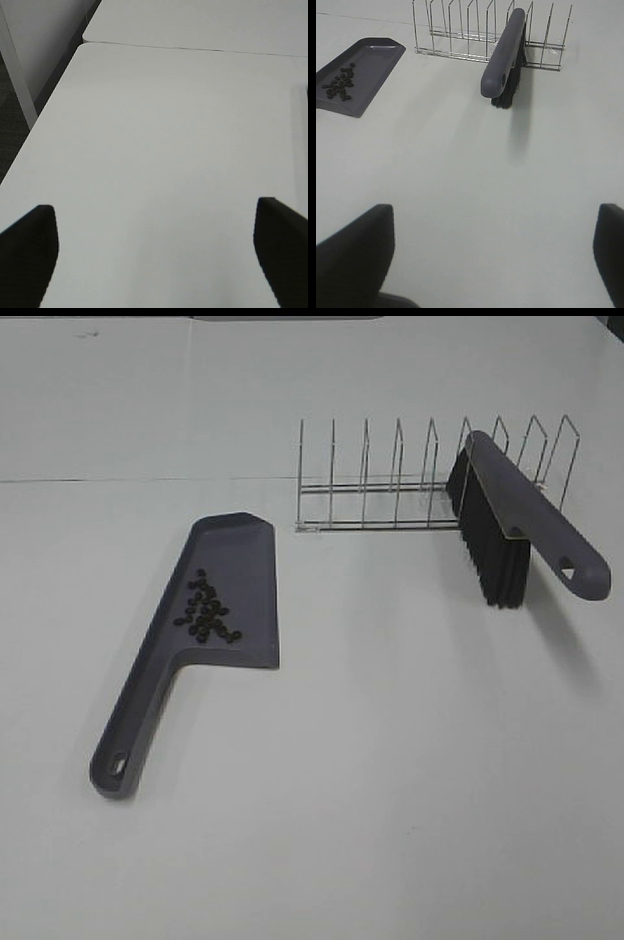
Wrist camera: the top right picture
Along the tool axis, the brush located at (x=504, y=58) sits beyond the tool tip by 12.8 inches.
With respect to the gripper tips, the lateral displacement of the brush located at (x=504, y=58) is 0.7 inches right.
